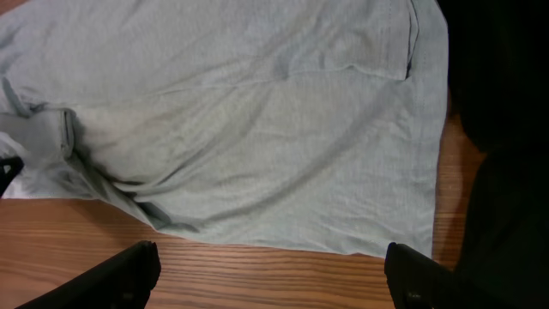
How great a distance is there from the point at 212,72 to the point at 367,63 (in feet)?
0.48

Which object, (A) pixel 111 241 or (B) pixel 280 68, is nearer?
(B) pixel 280 68

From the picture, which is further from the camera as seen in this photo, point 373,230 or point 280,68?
point 373,230

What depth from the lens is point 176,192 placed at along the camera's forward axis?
339 mm

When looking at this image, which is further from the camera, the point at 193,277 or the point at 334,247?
the point at 193,277

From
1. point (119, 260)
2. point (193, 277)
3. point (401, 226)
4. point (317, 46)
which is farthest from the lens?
point (193, 277)

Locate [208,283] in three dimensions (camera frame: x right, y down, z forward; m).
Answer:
(-0.085, 0.176, 0.375)

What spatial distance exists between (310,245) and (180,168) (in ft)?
0.56

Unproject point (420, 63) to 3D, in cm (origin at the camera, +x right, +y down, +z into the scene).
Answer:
(11.8, -7.1, 21.9)

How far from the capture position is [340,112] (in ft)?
0.82

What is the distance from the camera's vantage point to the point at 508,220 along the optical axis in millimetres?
225

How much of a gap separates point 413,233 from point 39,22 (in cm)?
46.8

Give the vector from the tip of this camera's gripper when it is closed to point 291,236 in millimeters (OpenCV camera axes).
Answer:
(22, 57, 213)

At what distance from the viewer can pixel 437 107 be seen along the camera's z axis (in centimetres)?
22.5

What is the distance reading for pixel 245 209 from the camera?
31.5 centimetres

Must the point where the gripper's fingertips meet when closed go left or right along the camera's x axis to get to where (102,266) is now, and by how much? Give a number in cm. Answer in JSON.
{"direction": "left", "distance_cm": 4.3}

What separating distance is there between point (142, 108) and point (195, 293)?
26.3 cm

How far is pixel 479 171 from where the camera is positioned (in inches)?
8.87

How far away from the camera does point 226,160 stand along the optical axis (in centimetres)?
30.2

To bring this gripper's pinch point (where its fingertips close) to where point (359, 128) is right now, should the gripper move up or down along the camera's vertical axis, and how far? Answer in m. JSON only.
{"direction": "up", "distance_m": 0.058}

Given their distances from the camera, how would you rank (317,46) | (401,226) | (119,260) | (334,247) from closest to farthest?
(119,260)
(317,46)
(401,226)
(334,247)

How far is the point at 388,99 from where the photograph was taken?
0.23 meters

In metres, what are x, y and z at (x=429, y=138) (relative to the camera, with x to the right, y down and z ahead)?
(0.133, -0.013, 0.235)

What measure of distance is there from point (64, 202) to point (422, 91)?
0.49 meters

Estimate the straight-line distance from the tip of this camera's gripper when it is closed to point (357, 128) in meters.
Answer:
0.18

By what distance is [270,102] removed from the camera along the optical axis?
26.7cm

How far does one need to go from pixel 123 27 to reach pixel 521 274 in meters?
0.45
